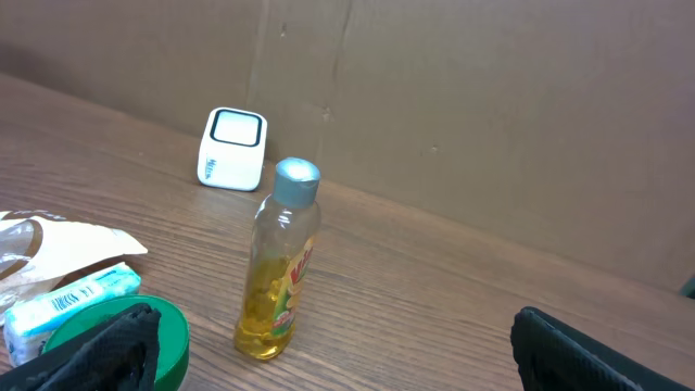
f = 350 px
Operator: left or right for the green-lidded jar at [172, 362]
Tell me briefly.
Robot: Left, that's it.
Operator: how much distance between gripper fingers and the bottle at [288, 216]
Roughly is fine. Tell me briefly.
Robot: Something like 15 centimetres.
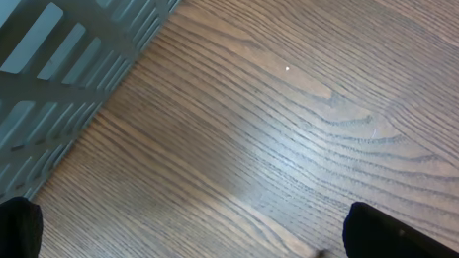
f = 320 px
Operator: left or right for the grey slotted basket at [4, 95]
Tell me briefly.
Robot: Left, that's it.
